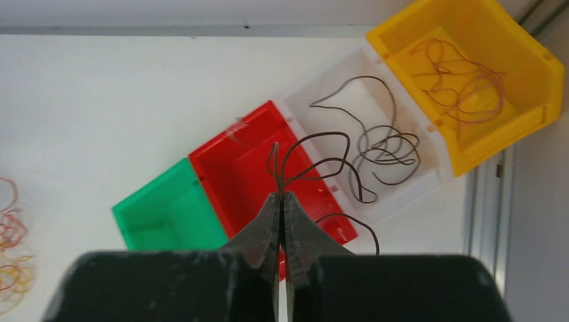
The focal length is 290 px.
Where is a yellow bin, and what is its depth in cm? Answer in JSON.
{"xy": [479, 74], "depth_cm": 34.8}
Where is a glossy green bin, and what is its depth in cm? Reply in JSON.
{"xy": [166, 218], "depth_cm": 41.4}
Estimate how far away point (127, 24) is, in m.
0.50
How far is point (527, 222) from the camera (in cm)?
30.9
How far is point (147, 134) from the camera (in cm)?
45.9
